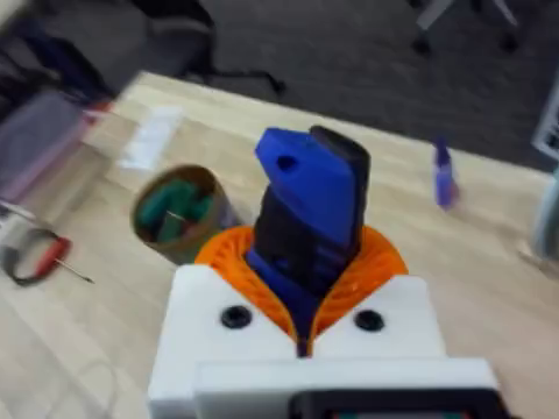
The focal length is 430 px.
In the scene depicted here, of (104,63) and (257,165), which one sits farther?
(104,63)

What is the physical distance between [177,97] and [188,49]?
98.6 centimetres

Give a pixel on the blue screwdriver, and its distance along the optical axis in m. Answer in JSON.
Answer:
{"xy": [311, 199], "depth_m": 0.158}

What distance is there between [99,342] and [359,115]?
1624 millimetres

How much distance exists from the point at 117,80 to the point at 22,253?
3.926ft

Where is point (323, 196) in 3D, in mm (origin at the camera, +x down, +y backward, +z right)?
(-5, -156, 16)

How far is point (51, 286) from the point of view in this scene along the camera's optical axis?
733 mm

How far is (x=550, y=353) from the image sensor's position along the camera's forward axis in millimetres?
431

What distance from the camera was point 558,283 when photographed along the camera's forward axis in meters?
0.465

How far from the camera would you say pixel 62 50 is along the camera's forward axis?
6.898 feet

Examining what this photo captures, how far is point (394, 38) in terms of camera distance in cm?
218.6

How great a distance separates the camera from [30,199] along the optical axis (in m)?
0.804

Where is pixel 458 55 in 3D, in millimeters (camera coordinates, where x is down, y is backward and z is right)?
(-726, -1965, 840)

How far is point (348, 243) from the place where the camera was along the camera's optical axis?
160mm

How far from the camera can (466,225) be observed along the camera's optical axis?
0.541m

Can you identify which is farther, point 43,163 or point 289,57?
point 289,57

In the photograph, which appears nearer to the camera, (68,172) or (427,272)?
(427,272)

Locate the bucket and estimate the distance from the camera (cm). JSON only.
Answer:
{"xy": [177, 210], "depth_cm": 62.8}

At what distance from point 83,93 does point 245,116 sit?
168.7 centimetres
